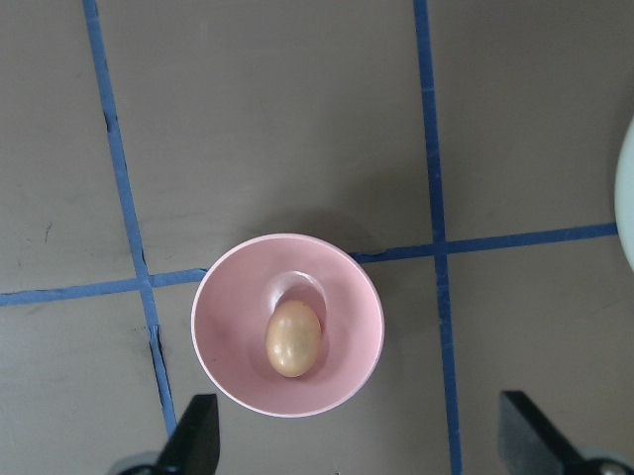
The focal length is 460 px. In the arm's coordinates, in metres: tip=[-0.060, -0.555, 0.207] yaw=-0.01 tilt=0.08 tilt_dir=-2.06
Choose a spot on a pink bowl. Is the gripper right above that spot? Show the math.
Pink bowl: pixel (271, 269)
Where the gripper would land: (345, 273)
Error right in the picture ≈ -0.056 m
Error up in the picture ≈ 0.000 m
Picture right, in the arm's axes = (cos(yaw), sin(yaw)) = (cos(-0.01), sin(-0.01)) = (1.000, -0.010)
Picture up, in the arm's axes = (-sin(yaw), cos(yaw)) = (0.010, 1.000)
Move = error right × picture right + error up × picture up = -0.056 × (1.000, -0.010) + 0.000 × (0.010, 1.000) = (-0.056, 0.001) m
Target = tip + move = (-0.060, -0.555) + (-0.056, 0.001) = (-0.116, -0.554) m
Distance to move = √((-0.056)² + 0.001²) = 0.056 m
Lined up (within 0.02 m)? 0.056 ≥ 0.02, so no
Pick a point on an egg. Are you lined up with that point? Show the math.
Egg: pixel (293, 331)
Where the gripper would land: (345, 273)
Error right in the picture ≈ -0.039 m
Error up in the picture ≈ -0.042 m
Picture right, in the arm's axes = (cos(yaw), sin(yaw)) = (cos(-0.01), sin(-0.01)) = (1.000, -0.010)
Picture up, in the arm's axes = (-sin(yaw), cos(yaw)) = (0.010, 1.000)
Move = error right × picture right + error up × picture up = -0.039 × (1.000, -0.010) + (-0.042) × (0.010, 1.000) = (-0.039, -0.042) m
Target = tip + move = (-0.060, -0.555) + (-0.039, -0.042) = (-0.099, -0.597) m
Distance to move = √((-0.039)² + (-0.042)²) = 0.057 m
Lined up (within 0.02 m)? 0.057 ≥ 0.02, so no
